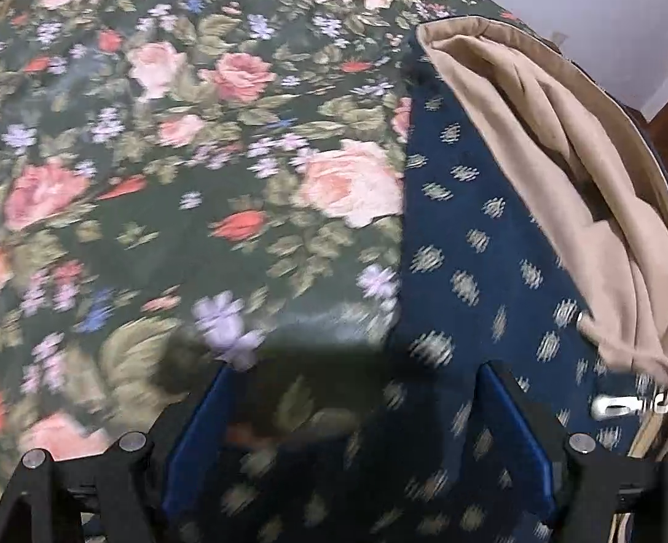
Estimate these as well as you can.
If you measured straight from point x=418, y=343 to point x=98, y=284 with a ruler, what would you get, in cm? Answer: Just about 13.4 centimeters.
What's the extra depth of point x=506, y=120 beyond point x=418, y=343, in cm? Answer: Estimated 7.0 centimeters.
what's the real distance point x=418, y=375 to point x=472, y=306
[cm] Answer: I get 3.1 centimeters.
